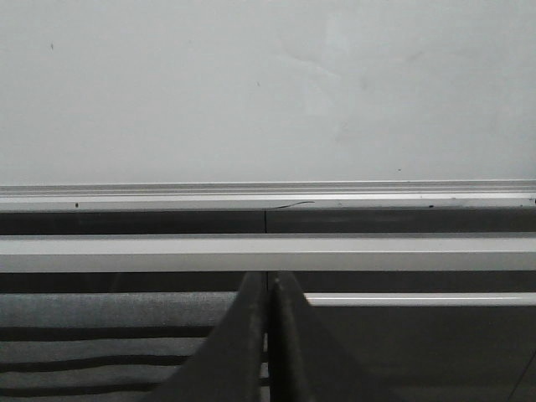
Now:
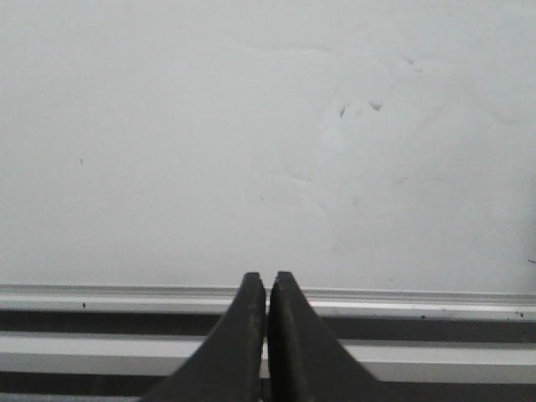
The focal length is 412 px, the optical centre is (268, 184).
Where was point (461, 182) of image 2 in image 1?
[482, 55]
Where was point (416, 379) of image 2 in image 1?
[421, 268]
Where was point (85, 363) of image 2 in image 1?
[92, 261]
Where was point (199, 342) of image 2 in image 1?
[203, 239]
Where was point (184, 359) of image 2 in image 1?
[190, 256]
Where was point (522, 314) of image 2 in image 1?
[535, 200]
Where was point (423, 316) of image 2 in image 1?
[431, 206]
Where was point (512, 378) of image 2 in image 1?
[520, 266]
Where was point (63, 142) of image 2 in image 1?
[31, 24]
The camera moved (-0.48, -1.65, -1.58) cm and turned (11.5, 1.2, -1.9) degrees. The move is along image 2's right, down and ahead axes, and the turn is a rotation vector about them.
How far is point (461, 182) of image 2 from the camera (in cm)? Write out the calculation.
In image 1: (482, 55)
Lens distortion: small
Corrected for the turn = (482, 55) rotated by (-11.5, -1.2, 1.9) degrees = (466, 149)
Shift in y = 149 - 182 = -33 px
Pixels from centre = 149 - 184 = -35 px
Depth = (focal length · move down - pixels from centre · move ahead) / shift = (412 · (-1.65) - (-35) · (-1.58)) / (-33) = (-679.8 - 55.3) / (-33) = -735.1 / (-33) = 22.3 cm
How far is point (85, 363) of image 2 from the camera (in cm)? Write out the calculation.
In image 1: (92, 261)
Lens distortion: small
Corrected for the turn = (92, 261) rotated by (-11.5, -1.2, 1.9) degrees = (67, 346)
Shift in x = 67 - 85 = -18 px
Pixels from centre = 67 - 268 = -201 px
Depth = (focal length · move right - pixels from centre · move ahead) / shift = (412 · (-0.48) - (-201) · (-1.58)) / (-18) = (-197.76 - 317.58) / (-18) = -515.34 / (-18) = 28.6 cm
